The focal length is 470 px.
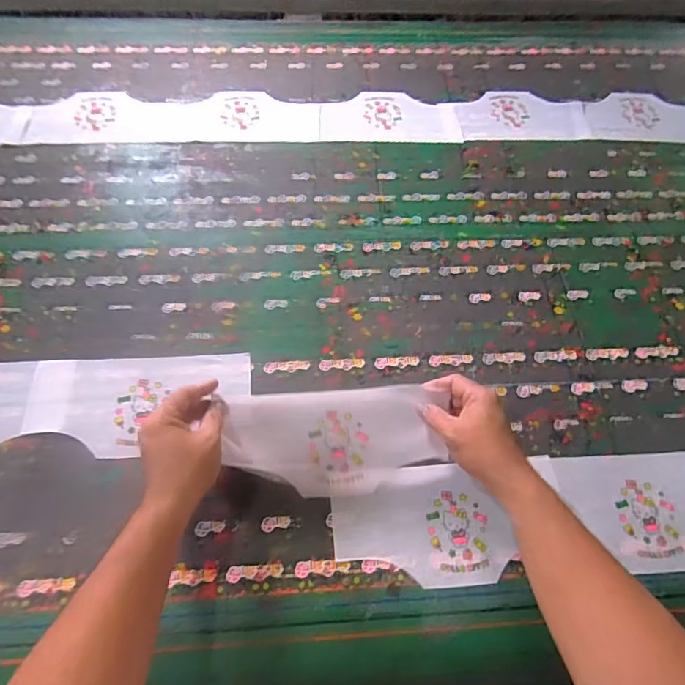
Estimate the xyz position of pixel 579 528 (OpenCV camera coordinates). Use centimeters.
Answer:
(21.9, 17.2, 43.9)

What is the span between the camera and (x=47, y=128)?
867 mm

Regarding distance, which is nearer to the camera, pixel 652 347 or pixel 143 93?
pixel 652 347

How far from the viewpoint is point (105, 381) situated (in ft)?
2.10

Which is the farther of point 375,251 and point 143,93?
point 143,93

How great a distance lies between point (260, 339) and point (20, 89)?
29.09 inches

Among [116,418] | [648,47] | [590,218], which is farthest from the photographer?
[648,47]

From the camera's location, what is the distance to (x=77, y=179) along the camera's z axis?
0.81m

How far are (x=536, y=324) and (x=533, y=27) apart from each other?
0.81m

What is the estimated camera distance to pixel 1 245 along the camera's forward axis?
0.74 metres

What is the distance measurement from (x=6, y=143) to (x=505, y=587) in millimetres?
1059

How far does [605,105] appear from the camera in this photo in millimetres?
959

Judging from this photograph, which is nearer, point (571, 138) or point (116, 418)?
point (116, 418)

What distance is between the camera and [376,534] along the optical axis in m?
0.56

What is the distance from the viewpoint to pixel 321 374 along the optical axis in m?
0.65

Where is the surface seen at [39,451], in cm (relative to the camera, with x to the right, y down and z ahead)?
(-37.9, 13.6, 59.2)

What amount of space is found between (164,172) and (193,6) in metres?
1.08

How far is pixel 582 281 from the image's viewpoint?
2.469 ft

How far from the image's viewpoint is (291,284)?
0.72m

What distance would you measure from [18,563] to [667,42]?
1.52 metres

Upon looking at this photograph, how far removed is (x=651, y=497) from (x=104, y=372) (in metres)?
0.73

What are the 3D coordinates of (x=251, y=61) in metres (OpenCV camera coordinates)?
(-0.187, -0.577, 0.976)

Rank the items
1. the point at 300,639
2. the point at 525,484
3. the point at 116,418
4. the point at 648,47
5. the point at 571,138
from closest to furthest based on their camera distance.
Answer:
the point at 525,484, the point at 300,639, the point at 116,418, the point at 571,138, the point at 648,47
